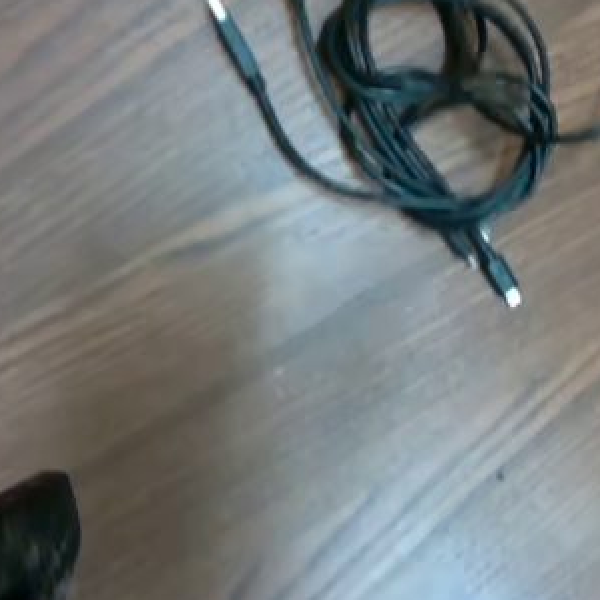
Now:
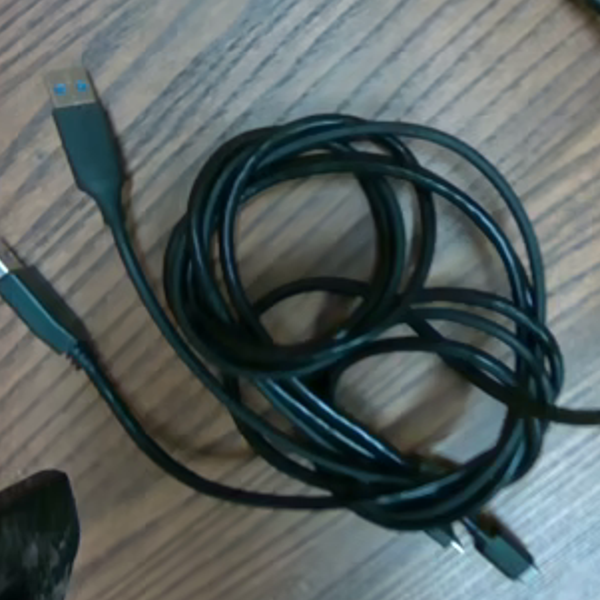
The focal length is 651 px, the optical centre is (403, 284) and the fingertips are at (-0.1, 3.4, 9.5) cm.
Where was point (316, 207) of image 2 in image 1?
[410, 27]
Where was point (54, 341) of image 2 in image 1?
[244, 66]
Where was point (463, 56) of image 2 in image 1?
out of view
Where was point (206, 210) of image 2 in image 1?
[356, 0]
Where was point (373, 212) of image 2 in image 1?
[445, 31]
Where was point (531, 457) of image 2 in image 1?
[532, 185]
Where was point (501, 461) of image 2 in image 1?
[508, 187]
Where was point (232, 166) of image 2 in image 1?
out of view
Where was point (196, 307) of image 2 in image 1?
[343, 54]
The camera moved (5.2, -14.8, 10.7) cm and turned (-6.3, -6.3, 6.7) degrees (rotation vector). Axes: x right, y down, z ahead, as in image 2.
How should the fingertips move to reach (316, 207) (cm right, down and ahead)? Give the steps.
Same point in image 1: (410, 27)
Lens distortion: small
With the camera's turn undone = (410, 27) rotated by (6.3, 6.3, -6.7) degrees = (448, -65)
Shift in y = -65 - 207 = -272 px
Pixels from centre = -65 - 284 = -349 px
Depth = (focal length * move down - pixels from centre * move ahead) / shift = (651 * (-14.8) - (-349) * 10.7) / (-272) = (-9634.8 - (-3734.3)) / (-272) = -5900.5 / (-272) = 21.7 cm
Right of the camera = (x - centre x) * depth / focal length = (316 - 403) * 21.7 / 651 = -2.9 cm
Down from the camera = (y - centre y) * depth / focal length = (207 - 284) * 21.7 / 651 = -2.6 cm
From the fingertips = (right, down, depth) - fingertips = (-2.9, -2.6, 21.7) - (-0.1, 3.4, 9.5) = (-2.8, -6.0, 12.2) cm
Between the fingers? no
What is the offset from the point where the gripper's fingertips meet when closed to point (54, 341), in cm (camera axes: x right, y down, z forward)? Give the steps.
Same point in image 1: (244, 66)
Lens distortion: small
With the camera's turn undone = (244, 66) rotated by (6.3, 6.3, -6.7) degrees = (284, 6)
Shift in y = 6 - 341 = -335 px
Pixels from centre = 6 - 284 = -278 px
Depth = (focal length * move down - pixels from centre * move ahead) / shift = (651 * (-14.8) - (-278) * 10.7) / (-335) = (-9634.8 - (-2974.6)) / (-335) = -6660.2 / (-335) = 19.9 cm
Right of the camera = (x - centre x) * depth / focal length = (54 - 403) * 19.9 / 651 = -10.7 cm
Down from the camera = (y - centre y) * depth / focal length = (341 - 284) * 19.9 / 651 = 1.7 cm
From the fingertips = (right, down, depth) - fingertips = (-10.7, 1.7, 19.9) - (-0.1, 3.4, 9.5) = (-10.6, -1.7, 10.4) cm
Between the fingers? no
